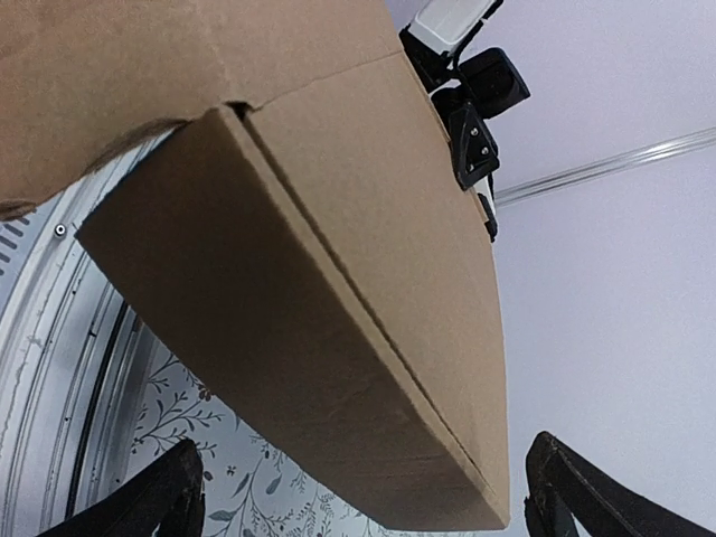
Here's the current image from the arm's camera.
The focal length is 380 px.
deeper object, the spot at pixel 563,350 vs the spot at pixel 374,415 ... The spot at pixel 563,350
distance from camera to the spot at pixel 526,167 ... 0.916 m
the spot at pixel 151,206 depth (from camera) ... 0.067 m
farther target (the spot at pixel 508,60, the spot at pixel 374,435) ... The spot at pixel 508,60
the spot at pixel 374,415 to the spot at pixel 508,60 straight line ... 0.389 m
